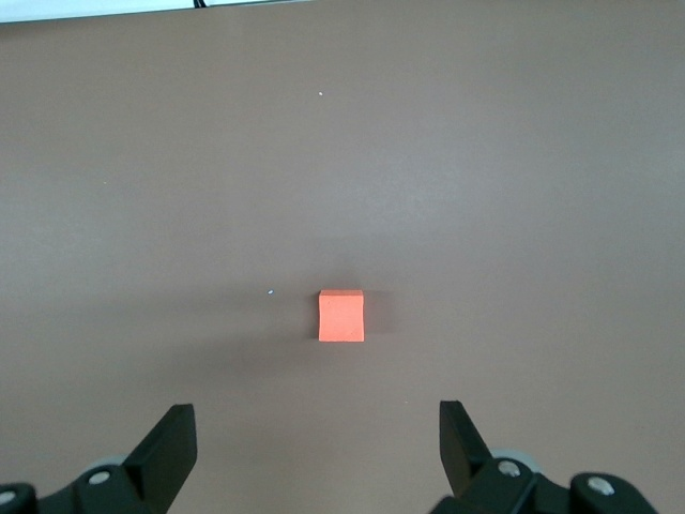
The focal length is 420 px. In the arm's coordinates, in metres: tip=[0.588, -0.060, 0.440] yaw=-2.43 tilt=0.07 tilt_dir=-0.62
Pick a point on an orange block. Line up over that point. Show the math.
Orange block: pixel (340, 305)
Where the gripper would land: (340, 285)
Offset right in the picture ≈ 0.002 m
Offset up in the picture ≈ -0.021 m
Picture right, in the arm's axes = (cos(yaw), sin(yaw)) = (cos(-2.43), sin(-2.43)) = (-0.757, -0.653)
Picture up, in the arm's axes = (-sin(yaw), cos(yaw)) = (0.653, -0.757)
Move = offset right × picture right + offset up × picture up = 0.002 × (-0.757, -0.653) + (-0.021) × (0.653, -0.757) = (-0.015, 0.015) m
New position = tip + move = (0.588, -0.060) + (-0.015, 0.015) = (0.573, -0.045) m
Distance to move = √((-0.015)² + 0.015²) = 0.021 m
Lined up already (within 0.02 m)? 0.021 ≥ 0.02, so no
